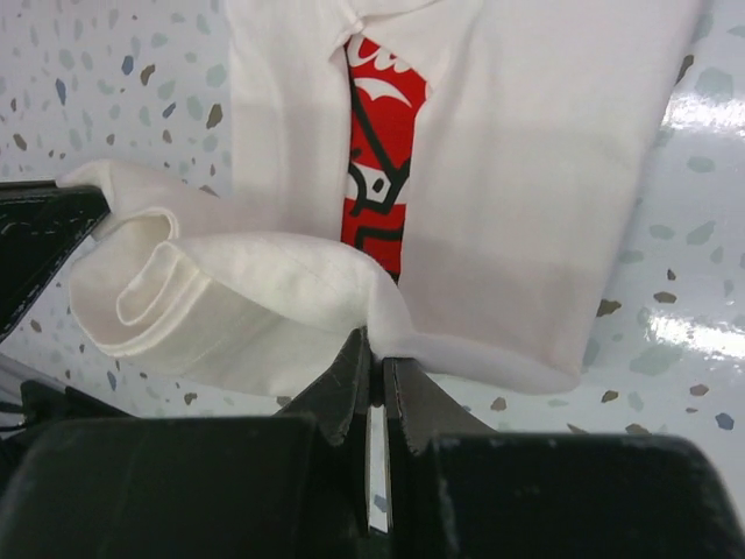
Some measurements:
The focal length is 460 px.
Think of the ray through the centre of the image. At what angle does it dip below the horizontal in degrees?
Roughly 61 deg
